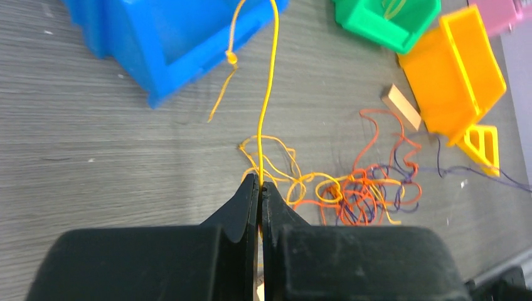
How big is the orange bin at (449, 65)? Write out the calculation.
Real span ≈ 14.1 cm
Opposite edges: (435, 28), (475, 123)
Apparent span = √((475 - 435)² + (123 - 28)²) = 103 px
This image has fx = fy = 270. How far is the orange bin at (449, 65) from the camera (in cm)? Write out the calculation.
Distance = focal length × real span / apparent span = 270 × 14.1 / 103 = 37.0 cm
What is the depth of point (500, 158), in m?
0.555
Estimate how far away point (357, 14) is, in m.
0.322
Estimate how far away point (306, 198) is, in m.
0.300
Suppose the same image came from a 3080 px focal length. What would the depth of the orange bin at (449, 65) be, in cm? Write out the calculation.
Distance = focal length × real span / apparent span = 3080 × 14.1 / 103 = 421.6 cm
